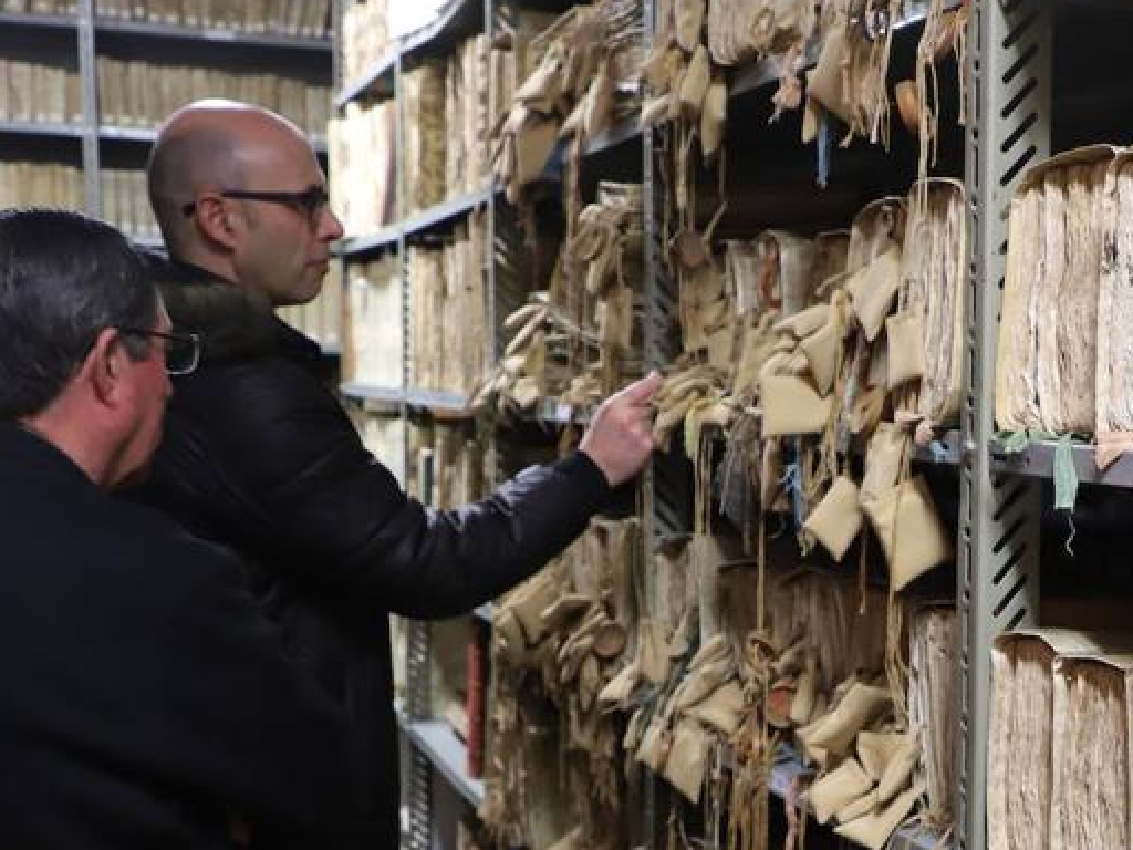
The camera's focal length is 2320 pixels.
Estimate the actual length of the eyeglasses at (x=282, y=198). Answer: 0.16 m.
Can you tell how far the eyeglasses at (x=282, y=198) is from the camera? Answer: 2.68 m.
What's the as-the-crow-flies distance from the bald man at (x=321, y=474) to the eyeglasses at (x=282, y=198)? Answer: 0.40 m.
What's the camera's distance to the bald man at (x=321, y=474)? Answer: 2.49 m.
